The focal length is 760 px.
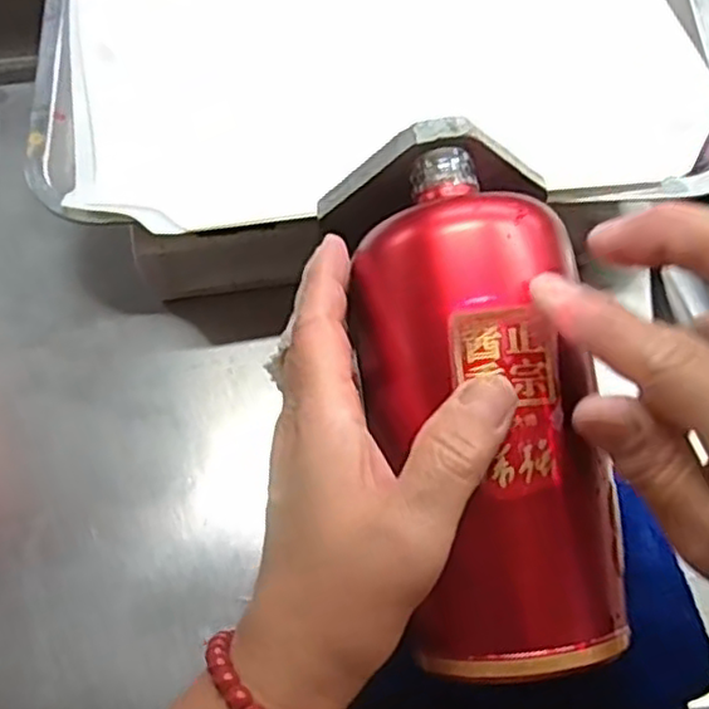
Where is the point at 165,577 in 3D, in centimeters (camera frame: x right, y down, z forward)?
(-9.0, 10.7, 34.8)

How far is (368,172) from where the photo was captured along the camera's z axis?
1.025ft

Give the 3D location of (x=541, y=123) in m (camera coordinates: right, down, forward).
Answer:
(0.099, -0.121, 0.421)

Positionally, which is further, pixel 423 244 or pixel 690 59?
pixel 690 59

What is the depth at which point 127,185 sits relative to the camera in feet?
1.230

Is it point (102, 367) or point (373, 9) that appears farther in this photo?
point (373, 9)

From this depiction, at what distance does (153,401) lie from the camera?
1.278 feet

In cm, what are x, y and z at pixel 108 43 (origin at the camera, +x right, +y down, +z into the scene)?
(-13.1, -16.3, 41.4)

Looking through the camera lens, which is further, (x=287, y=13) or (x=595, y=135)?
(x=287, y=13)

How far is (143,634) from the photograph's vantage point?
336 millimetres

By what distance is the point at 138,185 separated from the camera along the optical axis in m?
0.377

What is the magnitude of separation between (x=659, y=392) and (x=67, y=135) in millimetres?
310

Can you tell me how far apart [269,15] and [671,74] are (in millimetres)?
221

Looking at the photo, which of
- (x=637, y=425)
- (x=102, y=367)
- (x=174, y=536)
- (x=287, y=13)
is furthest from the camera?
(x=287, y=13)

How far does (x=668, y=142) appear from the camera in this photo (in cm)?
39.4

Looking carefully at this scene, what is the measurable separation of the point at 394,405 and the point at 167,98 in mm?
241

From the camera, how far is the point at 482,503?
0.243 meters

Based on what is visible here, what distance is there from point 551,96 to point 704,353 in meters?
0.258

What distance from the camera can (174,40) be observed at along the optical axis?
42.8cm

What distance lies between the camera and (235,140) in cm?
41.0

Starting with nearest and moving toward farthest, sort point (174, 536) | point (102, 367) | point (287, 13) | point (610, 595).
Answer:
point (610, 595), point (174, 536), point (102, 367), point (287, 13)

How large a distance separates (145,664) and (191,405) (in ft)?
0.423

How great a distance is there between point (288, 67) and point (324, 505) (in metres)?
0.304
